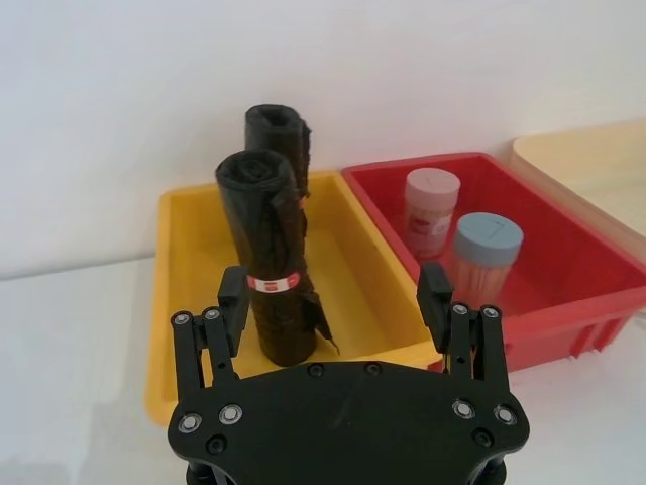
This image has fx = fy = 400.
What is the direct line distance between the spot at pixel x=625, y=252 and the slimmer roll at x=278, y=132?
Somewhere around 0.294 m.
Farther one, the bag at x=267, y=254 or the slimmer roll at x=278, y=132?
The farther one is the slimmer roll.
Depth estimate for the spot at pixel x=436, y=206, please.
About 0.375 m.
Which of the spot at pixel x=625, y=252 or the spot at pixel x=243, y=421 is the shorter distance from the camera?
The spot at pixel x=243, y=421 sits closer.
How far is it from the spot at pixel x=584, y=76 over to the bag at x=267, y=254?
0.477 m or so.
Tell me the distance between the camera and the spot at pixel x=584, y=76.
0.479 m.
